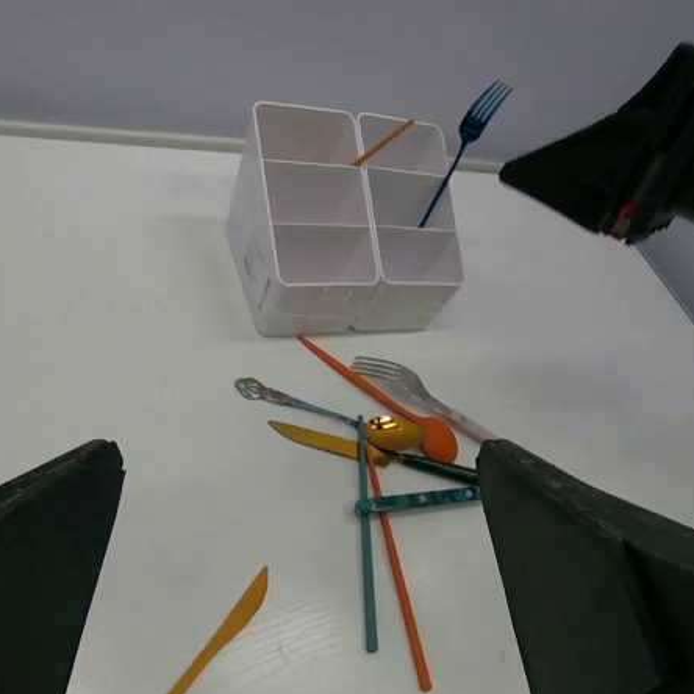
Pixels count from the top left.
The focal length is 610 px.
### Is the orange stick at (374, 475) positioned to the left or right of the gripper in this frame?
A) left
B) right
B

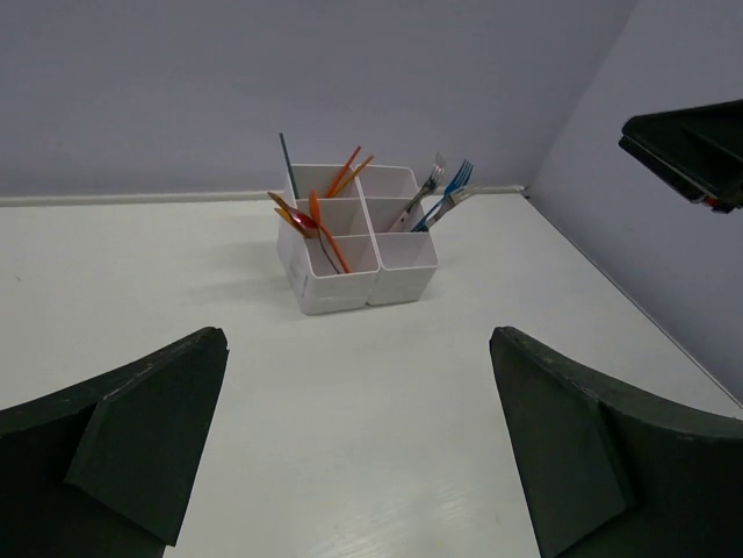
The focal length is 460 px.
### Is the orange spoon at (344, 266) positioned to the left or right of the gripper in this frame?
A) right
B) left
B

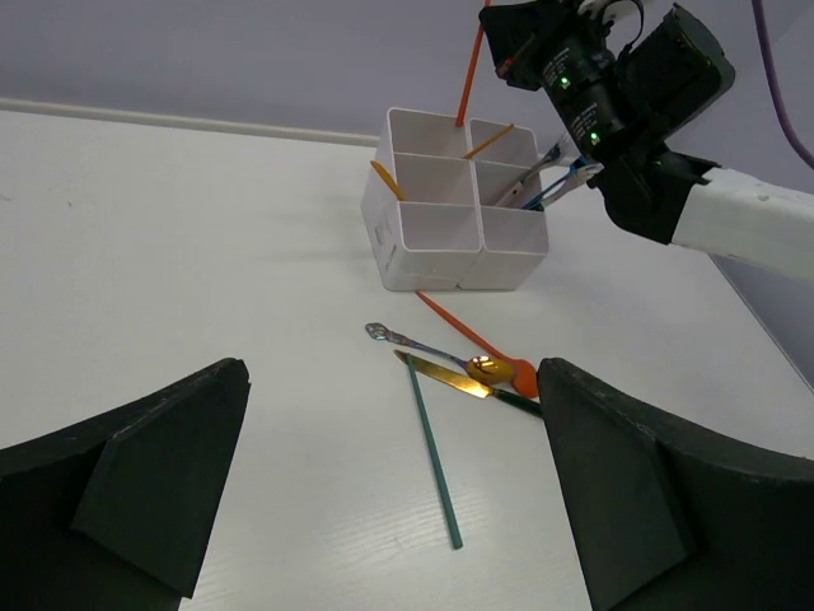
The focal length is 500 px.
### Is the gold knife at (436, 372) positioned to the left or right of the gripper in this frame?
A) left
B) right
B

